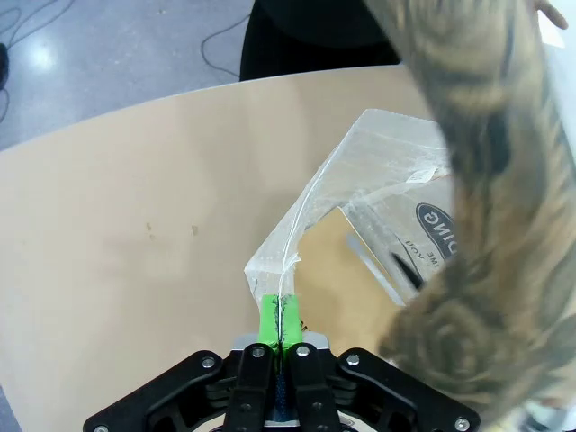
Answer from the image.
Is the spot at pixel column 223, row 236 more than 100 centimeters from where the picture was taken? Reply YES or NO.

NO.

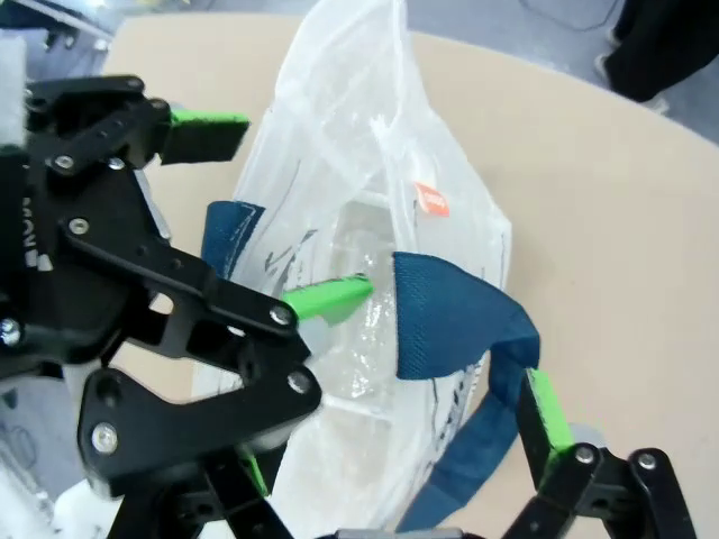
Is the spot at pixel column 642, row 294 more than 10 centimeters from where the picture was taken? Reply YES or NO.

YES.

